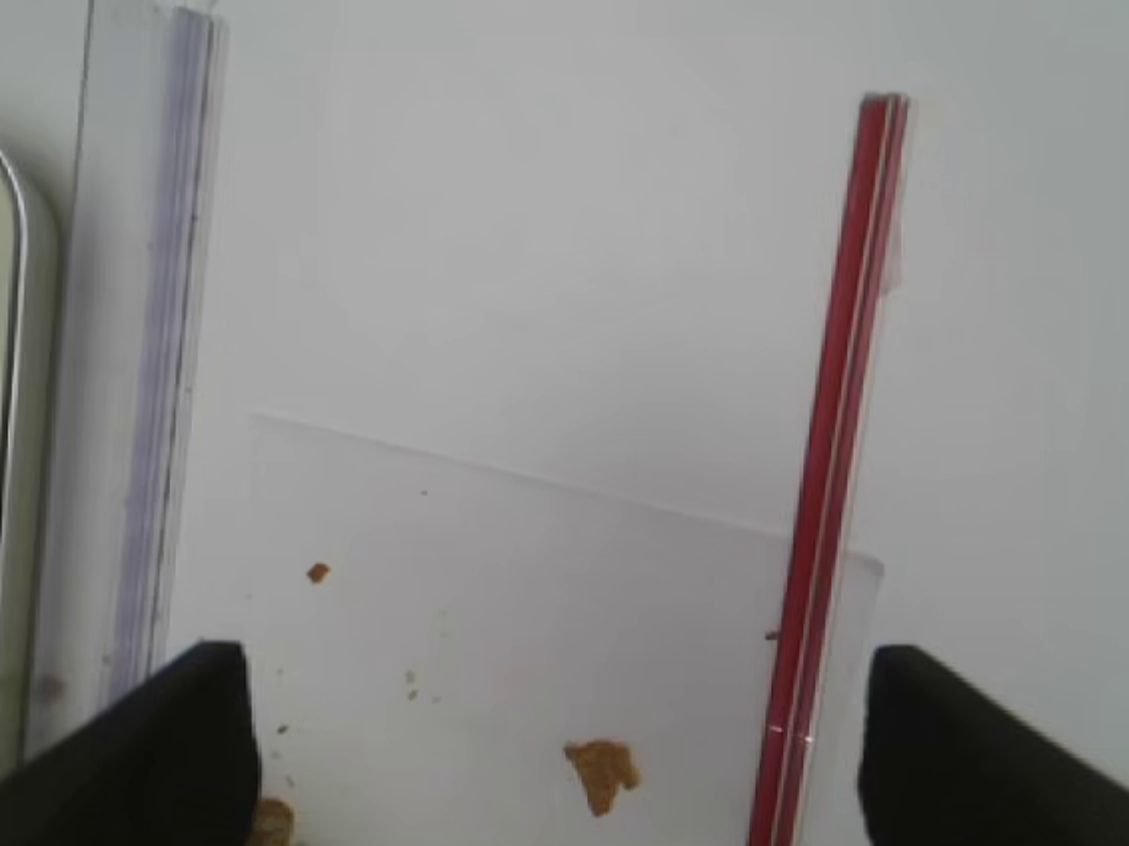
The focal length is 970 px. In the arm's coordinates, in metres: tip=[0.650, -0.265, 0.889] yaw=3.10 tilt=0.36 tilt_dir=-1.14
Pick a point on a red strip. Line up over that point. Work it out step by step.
Red strip: pixel (882, 119)
Where the gripper would land: (637, 559)
Error right in the picture: about 0.054 m
Error up in the picture: about 0.102 m
Picture right, in the arm's axes = (cos(yaw), sin(yaw)) = (cos(3.10), sin(3.10)) = (-0.999, 0.042)
Picture up, in the arm's axes = (-sin(yaw), cos(yaw)) = (-0.042, -0.999)
Move = error right * picture right + error up * picture up = 0.054 * (-0.999, 0.042) + 0.102 * (-0.042, -0.999) = (-0.058, -0.100) m
Target = tip + move = (0.650, -0.265) + (-0.058, -0.100) = (0.592, -0.365) m
Length of the move = sqrt((-0.058)^2 + (-0.100)^2) = 0.116 m
Already lined up (within 0.02 m)? 0.116 >= 0.02, so no
